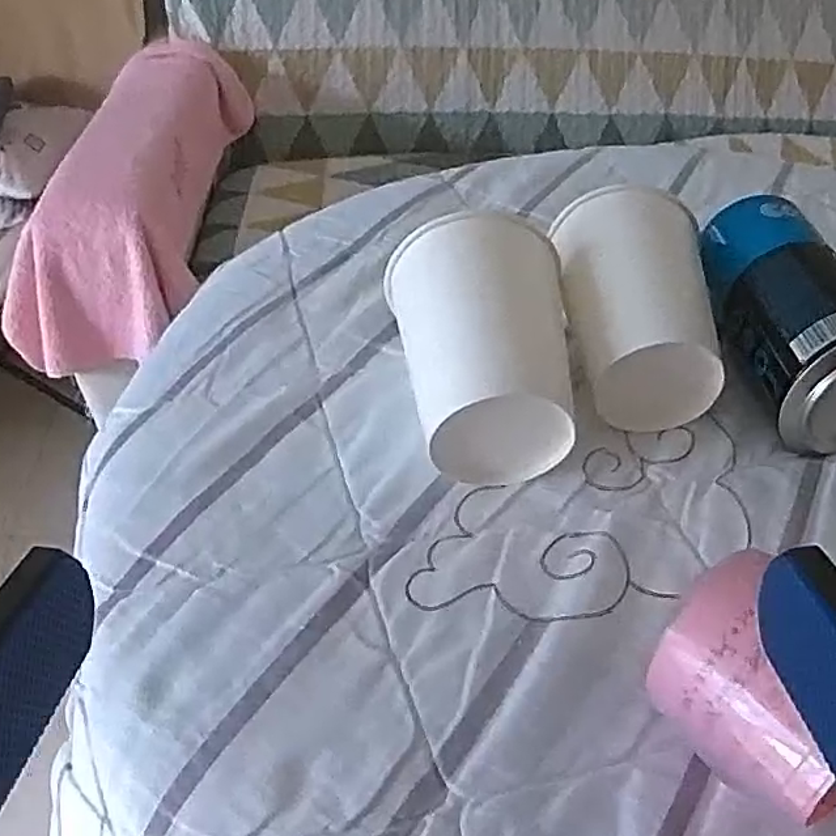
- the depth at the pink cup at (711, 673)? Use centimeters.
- 18.1 centimeters, roughly.
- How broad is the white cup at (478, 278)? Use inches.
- About 2.3 inches, judging by the image.
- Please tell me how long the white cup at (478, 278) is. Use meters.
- 0.103 meters, roughly.
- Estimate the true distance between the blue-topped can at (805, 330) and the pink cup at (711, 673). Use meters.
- Approximately 0.149 meters.
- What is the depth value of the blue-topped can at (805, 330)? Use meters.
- 0.279 meters.
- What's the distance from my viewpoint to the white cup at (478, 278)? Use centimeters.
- Its depth is about 29.1 centimeters.
